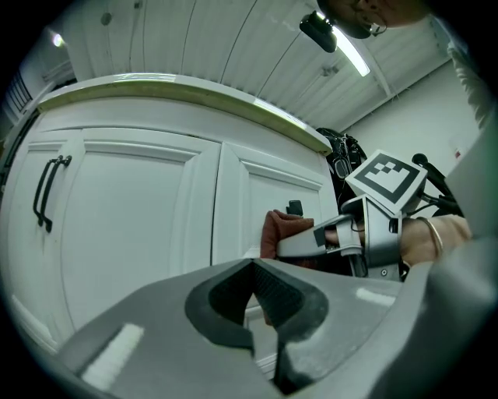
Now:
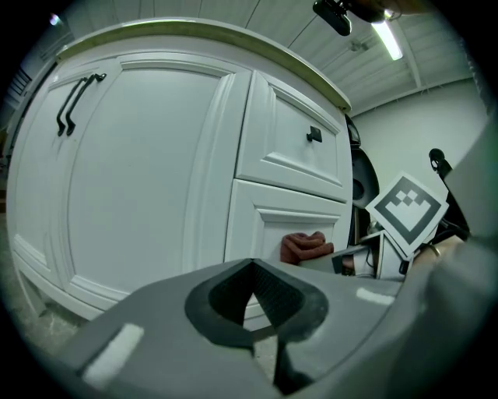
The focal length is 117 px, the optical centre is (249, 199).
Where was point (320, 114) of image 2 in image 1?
[300, 176]
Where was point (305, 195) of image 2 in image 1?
hidden
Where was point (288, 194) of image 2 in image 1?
hidden
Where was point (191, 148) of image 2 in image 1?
[164, 262]
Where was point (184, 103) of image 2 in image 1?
[148, 207]
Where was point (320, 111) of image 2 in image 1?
[300, 172]
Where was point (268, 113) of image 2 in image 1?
[239, 202]
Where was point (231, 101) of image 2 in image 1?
[198, 198]
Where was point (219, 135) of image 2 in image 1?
[189, 246]
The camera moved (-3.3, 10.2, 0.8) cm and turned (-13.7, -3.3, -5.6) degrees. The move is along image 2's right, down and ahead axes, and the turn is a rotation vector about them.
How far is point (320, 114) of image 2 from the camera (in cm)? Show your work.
Same point in image 1: (300, 176)
Lens distortion: too large to triangulate
Depth by eye ≈ 21.5 cm
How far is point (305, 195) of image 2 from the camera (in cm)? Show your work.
Same point in image 1: hidden, so can't triangulate
Depth by eye ≈ 18.9 cm
